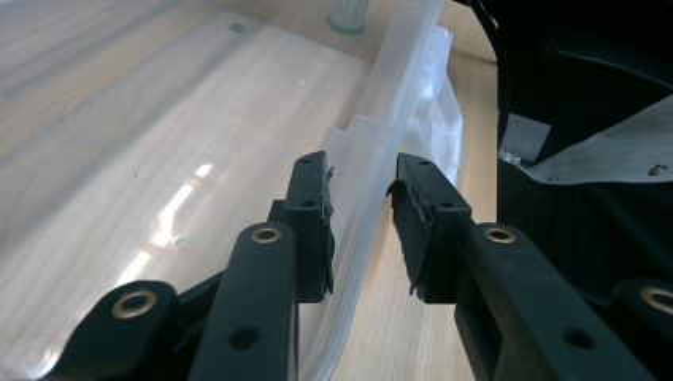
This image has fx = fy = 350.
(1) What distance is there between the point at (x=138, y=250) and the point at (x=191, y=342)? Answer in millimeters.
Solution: The vector from the point at (x=138, y=250) to the point at (x=191, y=342) has a length of 127 millimeters.
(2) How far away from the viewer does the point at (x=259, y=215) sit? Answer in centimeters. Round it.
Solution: The distance from the camera to the point at (x=259, y=215) is 20 centimeters.
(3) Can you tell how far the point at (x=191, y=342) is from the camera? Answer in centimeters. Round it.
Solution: Measured from the camera, the point at (x=191, y=342) is 6 centimeters away.
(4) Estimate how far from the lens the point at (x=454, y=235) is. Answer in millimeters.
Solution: The point at (x=454, y=235) sits 81 millimeters from the camera.
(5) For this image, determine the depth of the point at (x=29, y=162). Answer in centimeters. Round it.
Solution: The camera sees the point at (x=29, y=162) at a depth of 18 centimeters.
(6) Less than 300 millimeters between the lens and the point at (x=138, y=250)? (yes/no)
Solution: yes
